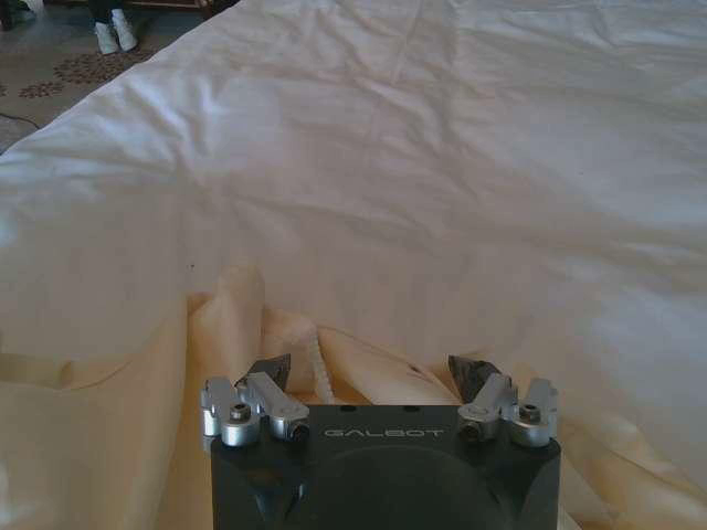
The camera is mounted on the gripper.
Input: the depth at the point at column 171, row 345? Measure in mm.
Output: The depth is 250 mm.
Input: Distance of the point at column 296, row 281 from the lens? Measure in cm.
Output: Approximately 33.1 cm.
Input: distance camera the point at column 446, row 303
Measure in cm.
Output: The camera is 31.8 cm from the point at column 446, row 303.
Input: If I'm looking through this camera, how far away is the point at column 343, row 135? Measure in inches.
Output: 19.1 in or so.
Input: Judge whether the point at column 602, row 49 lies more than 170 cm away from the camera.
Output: No
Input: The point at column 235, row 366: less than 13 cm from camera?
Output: No
